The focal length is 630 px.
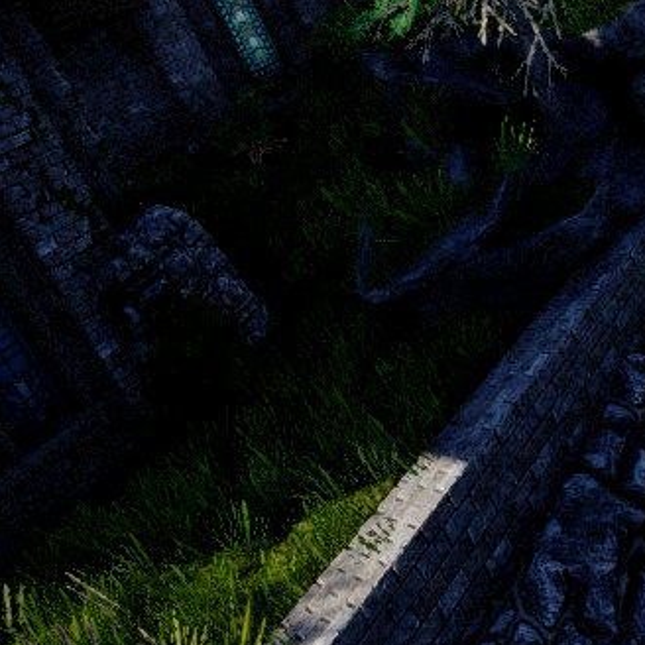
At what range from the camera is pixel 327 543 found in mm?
5332

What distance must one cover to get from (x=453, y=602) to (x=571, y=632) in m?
0.95

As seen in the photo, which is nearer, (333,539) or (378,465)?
(333,539)

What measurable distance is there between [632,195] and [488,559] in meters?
4.81

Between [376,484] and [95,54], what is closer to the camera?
[376,484]

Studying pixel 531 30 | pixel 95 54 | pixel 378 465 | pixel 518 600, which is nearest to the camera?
pixel 518 600

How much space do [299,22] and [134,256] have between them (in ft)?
27.9

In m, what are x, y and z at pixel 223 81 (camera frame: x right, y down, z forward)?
(-2.12, -5.14, 12.52)

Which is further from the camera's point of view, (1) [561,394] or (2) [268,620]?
(1) [561,394]

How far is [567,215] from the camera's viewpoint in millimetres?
7054

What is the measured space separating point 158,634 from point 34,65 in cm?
654

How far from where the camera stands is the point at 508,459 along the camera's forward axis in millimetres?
5879

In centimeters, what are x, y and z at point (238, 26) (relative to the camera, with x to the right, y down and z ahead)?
(-184, -650, 1275)

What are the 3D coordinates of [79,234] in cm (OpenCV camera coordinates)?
(-310, -115, 773)

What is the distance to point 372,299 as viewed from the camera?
717 centimetres

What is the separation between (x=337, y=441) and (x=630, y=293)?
3.70m

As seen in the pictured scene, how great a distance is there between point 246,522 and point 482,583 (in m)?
2.02

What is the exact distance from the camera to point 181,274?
8.30 metres

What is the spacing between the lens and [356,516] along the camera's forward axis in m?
5.78

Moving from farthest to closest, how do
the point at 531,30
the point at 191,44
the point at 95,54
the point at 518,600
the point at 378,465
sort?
the point at 191,44, the point at 95,54, the point at 531,30, the point at 378,465, the point at 518,600

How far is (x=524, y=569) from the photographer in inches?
230

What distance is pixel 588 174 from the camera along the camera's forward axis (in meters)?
7.77

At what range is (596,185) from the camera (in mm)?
7287
